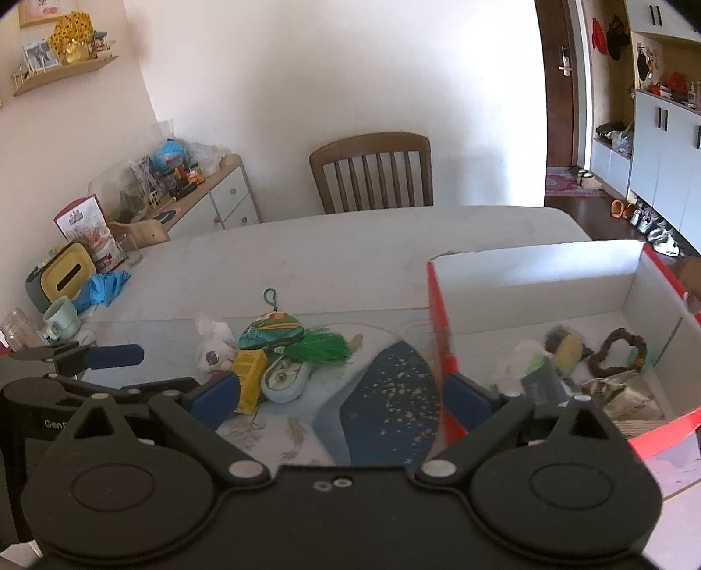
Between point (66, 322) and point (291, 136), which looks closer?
point (66, 322)

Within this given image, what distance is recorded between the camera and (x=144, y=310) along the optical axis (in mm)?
559

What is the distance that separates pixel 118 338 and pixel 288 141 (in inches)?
39.84

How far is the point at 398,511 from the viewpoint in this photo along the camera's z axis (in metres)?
0.046

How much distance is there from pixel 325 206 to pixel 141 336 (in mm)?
908

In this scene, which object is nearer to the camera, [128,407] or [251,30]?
[128,407]

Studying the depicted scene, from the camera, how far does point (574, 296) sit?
0.313 metres

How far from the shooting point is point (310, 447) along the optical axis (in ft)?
0.973

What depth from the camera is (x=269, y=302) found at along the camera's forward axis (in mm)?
488

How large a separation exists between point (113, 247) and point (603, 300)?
106.4 cm

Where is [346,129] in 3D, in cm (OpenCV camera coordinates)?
(1.2, -66.0, 114.4)

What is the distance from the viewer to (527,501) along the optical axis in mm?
42

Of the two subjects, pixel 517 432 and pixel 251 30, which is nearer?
pixel 517 432

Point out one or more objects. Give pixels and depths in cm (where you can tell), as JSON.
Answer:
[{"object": "blue cloth", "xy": [103, 287], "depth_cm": 62.1}, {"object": "white plush", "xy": [215, 347], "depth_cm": 38.8}, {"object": "yellow carton", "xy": [250, 378], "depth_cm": 34.3}, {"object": "glass jar", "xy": [20, 329]}, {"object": "wooden chair", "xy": [373, 173], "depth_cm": 119.7}, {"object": "tissue box", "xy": [61, 279]}]

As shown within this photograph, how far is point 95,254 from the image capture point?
28.01 inches

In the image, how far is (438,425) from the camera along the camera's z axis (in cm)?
28.7

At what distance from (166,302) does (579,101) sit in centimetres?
325.1

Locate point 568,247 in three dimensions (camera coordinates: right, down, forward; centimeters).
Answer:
(23.6, -5.4, 28.0)
